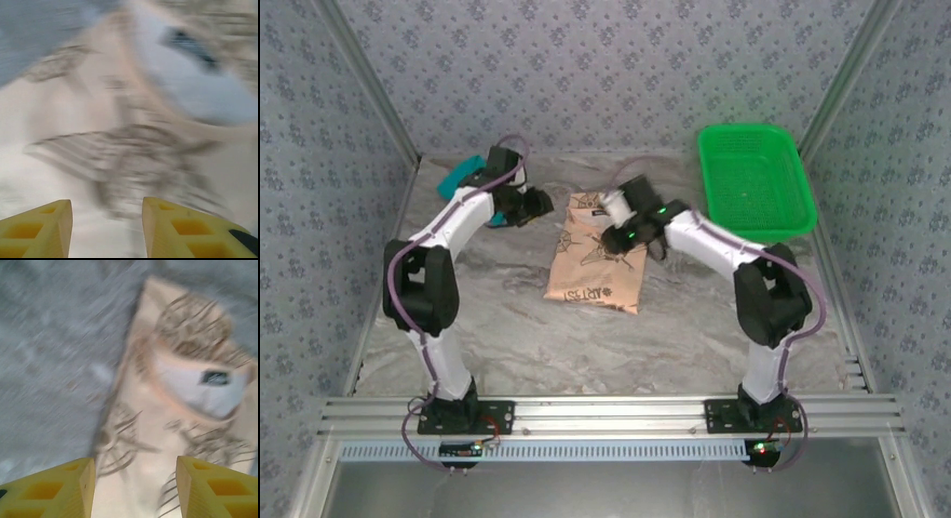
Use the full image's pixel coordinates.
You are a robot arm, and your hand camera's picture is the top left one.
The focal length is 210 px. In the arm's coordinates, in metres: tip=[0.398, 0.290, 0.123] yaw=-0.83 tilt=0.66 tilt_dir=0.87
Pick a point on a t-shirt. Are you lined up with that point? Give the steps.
T-shirt: at (41, 135)
Going straight down, the gripper lands at: (118, 191)
Error right in the picture ~ -0.070 m
Error up in the picture ~ 0.052 m
Picture right, in the arm's axes = (cos(yaw), sin(yaw)) = (cos(-0.83), sin(-0.83)) = (0.675, -0.738)
Picture up, in the arm's axes = (-sin(yaw), cos(yaw)) = (0.738, 0.675)
Move = error right * picture right + error up * picture up = -0.070 * (0.675, -0.738) + 0.052 * (0.738, 0.675) = (-0.009, 0.087) m
Target = tip + move = (0.398, 0.290) + (-0.009, 0.087) = (0.389, 0.377) m
Distance to move = sqrt((-0.009)**2 + 0.087**2) = 0.087 m
Lined up (within 0.02 m)? 0.087 >= 0.02, so no
